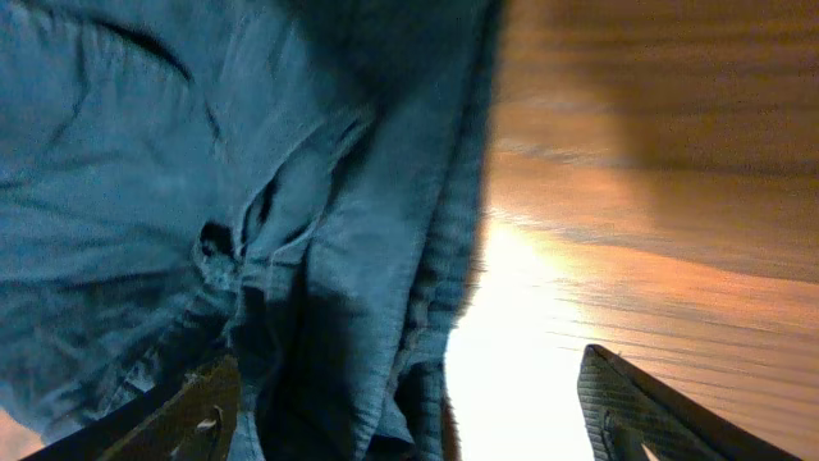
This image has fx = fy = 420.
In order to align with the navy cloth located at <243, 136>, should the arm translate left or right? left
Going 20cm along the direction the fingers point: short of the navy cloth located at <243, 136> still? no
